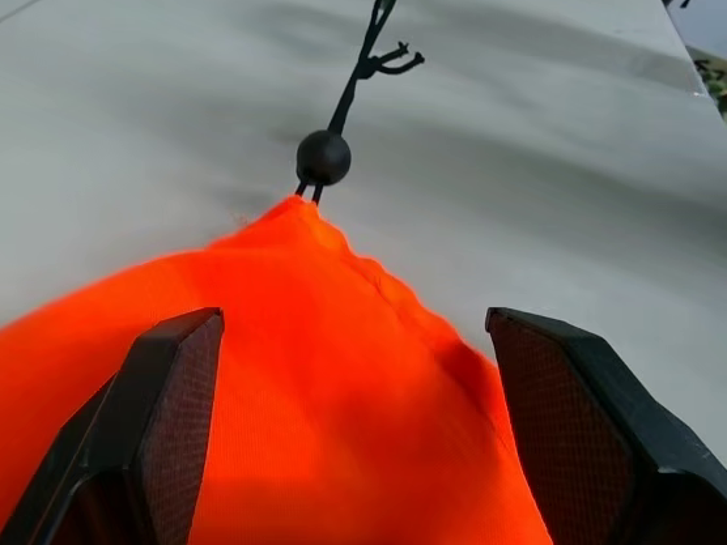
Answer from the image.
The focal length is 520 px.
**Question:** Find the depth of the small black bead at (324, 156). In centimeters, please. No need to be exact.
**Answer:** about 14 cm

